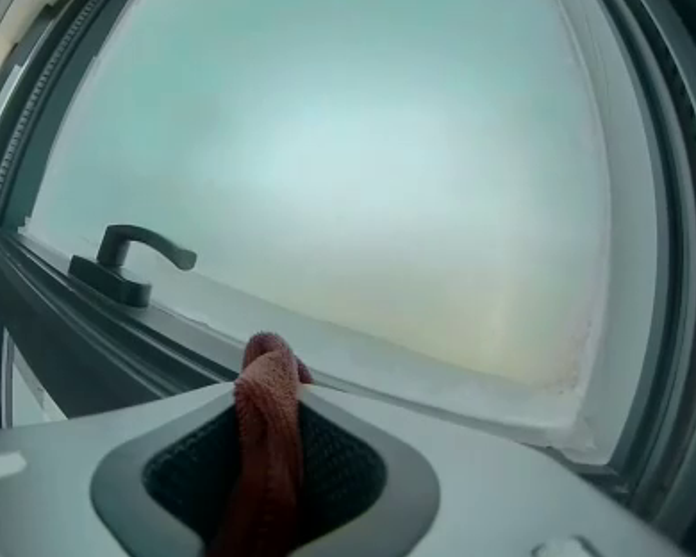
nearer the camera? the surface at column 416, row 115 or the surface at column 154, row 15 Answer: The surface at column 416, row 115.
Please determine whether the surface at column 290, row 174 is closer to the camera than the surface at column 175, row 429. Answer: No.
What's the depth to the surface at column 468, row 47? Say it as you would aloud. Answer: Eighteen centimetres.
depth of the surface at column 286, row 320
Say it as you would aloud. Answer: Eighteen centimetres.
